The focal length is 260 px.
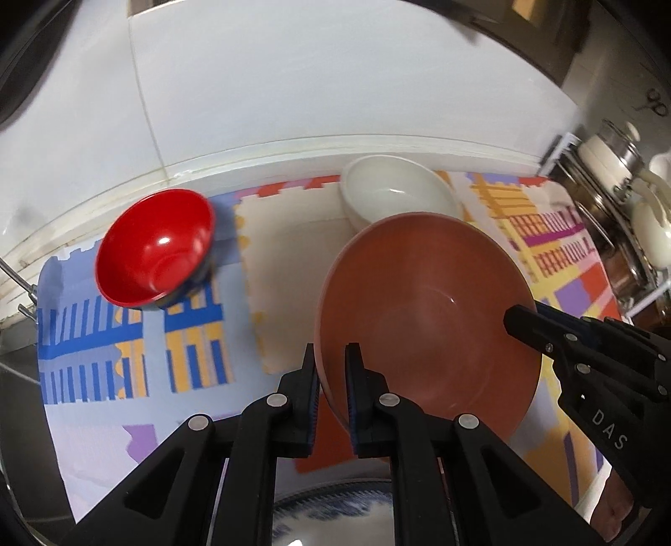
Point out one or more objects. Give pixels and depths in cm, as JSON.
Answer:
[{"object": "terracotta bowl", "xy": [423, 319], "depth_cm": 14.2}]

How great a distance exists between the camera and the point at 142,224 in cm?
18.7

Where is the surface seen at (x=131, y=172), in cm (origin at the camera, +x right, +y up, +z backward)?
(-21.4, 12.0, -19.3)

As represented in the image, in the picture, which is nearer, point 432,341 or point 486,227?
point 432,341

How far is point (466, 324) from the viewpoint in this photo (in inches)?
5.35

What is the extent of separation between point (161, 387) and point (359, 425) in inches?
7.21

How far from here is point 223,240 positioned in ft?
0.781

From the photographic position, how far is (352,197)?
244 millimetres

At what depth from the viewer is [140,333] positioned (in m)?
0.183

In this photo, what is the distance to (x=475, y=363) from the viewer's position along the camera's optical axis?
0.127m

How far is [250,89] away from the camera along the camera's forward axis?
0.585 ft

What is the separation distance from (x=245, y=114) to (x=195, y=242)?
0.133 metres

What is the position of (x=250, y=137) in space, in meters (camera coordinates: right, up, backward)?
(-0.085, 0.154, -0.225)

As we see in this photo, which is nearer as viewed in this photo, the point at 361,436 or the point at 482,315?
the point at 361,436

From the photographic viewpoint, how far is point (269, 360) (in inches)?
7.54

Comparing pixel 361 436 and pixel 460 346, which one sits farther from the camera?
pixel 460 346

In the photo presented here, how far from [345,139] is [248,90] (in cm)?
12.7

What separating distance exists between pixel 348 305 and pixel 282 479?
0.457ft
